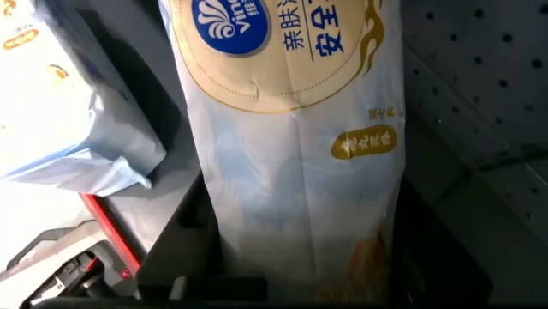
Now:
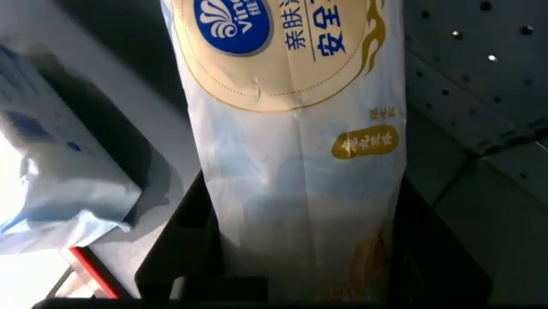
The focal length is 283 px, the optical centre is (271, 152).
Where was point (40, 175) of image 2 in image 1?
[104, 112]
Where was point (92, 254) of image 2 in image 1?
[109, 205]
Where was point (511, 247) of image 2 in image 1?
[489, 255]
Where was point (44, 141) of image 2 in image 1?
[105, 83]
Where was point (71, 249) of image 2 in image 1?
[90, 196]
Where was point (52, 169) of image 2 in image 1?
[112, 110]
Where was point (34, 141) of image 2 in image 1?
[99, 81]
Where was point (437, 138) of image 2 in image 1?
[440, 151]
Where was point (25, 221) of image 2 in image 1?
[87, 150]
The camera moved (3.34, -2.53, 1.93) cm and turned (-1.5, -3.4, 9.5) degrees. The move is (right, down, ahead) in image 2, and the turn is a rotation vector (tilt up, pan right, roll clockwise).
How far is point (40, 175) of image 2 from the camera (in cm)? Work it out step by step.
In image 1: (104, 112)
Lens distortion: small
Corrected for the turn = (104, 112) rotated by (1.5, 3.4, -9.5) degrees = (121, 132)
Shift in x = 121 - 40 = 81 px
Pixels from centre = 121 - 271 = -150 px
Depth = (focal length * move right - pixels from centre * move ahead) / shift = (283 * 3.34 - (-150) * 1.93) / 81 = (945.22 - (-289.5)) / 81 = 1234.72 / 81 = 15.2 cm
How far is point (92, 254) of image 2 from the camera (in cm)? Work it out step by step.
In image 1: (109, 205)
Lens distortion: small
Corrected for the turn = (109, 205) rotated by (1.5, 3.4, -9.5) degrees = (141, 220)
Shift in x = 141 - 92 = 49 px
Pixels from centre = 141 - 271 = -130 px
Depth = (focal length * move right - pixels from centre * move ahead) / shift = (283 * 3.34 - (-130) * 1.93) / 49 = (945.22 - (-250.9)) / 49 = 1196.12 / 49 = 24.4 cm
